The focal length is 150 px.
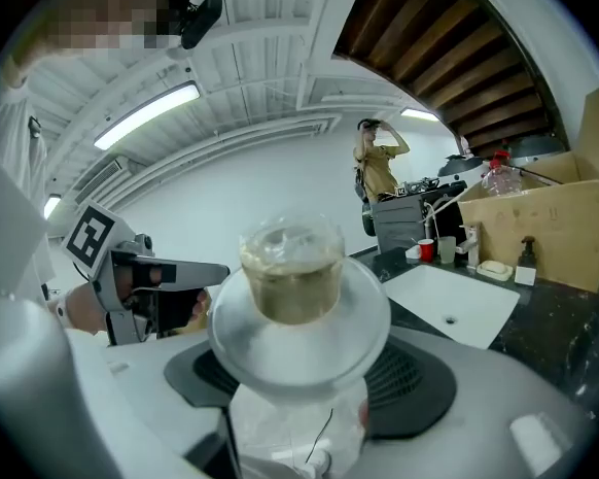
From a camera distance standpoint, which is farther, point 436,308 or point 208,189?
point 208,189

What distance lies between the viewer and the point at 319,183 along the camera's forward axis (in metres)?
2.437

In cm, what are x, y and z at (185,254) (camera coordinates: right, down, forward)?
(-180.1, 23.3, 214.9)

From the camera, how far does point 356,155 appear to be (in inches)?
52.25

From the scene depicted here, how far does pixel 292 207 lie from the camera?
94.14 inches

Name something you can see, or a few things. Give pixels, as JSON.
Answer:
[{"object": "clear bottle", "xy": [294, 293]}]

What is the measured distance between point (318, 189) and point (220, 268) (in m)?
2.458

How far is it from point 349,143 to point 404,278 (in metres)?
2.734

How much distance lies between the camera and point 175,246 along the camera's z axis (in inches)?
83.12

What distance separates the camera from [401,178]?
257.1cm

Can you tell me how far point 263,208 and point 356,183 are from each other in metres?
1.365

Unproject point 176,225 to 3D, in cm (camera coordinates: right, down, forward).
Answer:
(-194.0, -24.0, 209.5)

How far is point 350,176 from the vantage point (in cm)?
252.3

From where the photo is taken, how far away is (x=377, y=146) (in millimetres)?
1372

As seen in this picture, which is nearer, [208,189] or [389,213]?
[389,213]

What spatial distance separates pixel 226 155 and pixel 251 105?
2.718ft

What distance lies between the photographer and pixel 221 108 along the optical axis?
5.185 feet
